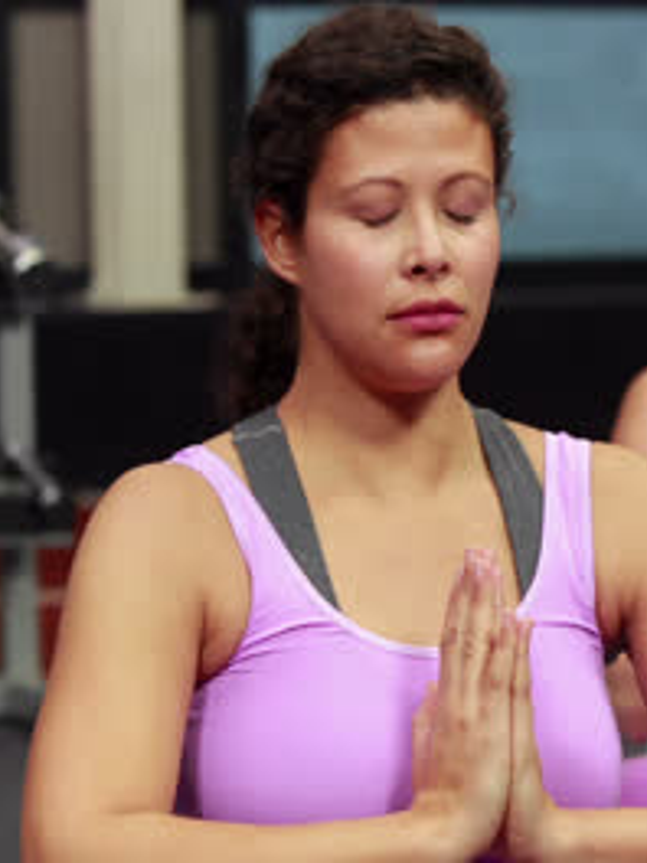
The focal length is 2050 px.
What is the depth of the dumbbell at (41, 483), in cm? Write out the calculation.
Endpoints: (14, 442), (70, 531)
Actual size ≈ 24.3 cm
Size in pixels = √((70 − 14)² + (531 − 442)²) = 105 px
Depth = focal length × actual size / size in pixels = 2050 × 24.3 / 105 = 474.4 cm
